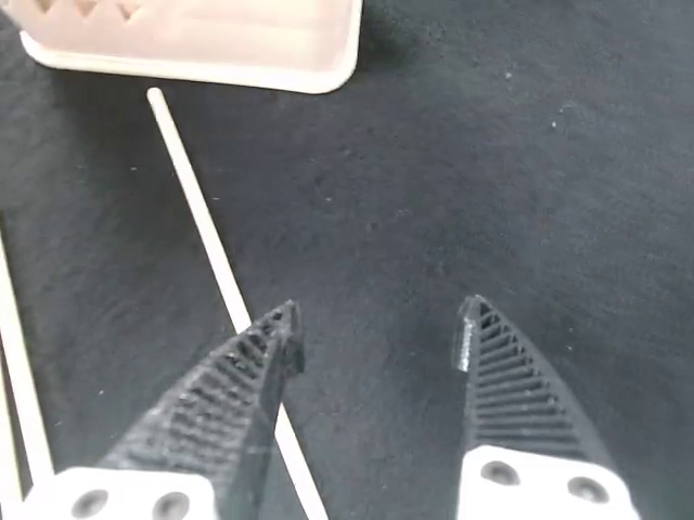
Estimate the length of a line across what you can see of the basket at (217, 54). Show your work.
Actual size ~ 14.4 cm
Edge pixels: (24, 47), (358, 47)
Size in pixels = 358 - 24 = 334 px
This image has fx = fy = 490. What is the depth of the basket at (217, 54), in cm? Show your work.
Depth = focal length * actual size / size in pixels = 490 * 14.4 / 334 = 21.1 cm
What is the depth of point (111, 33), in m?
0.20
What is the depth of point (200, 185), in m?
0.20
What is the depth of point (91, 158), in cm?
20.2
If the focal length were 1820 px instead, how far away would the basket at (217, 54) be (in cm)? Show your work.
Depth = focal length * actual size / size in pixels = 1820 * 14.4 / 334 = 78.5 cm
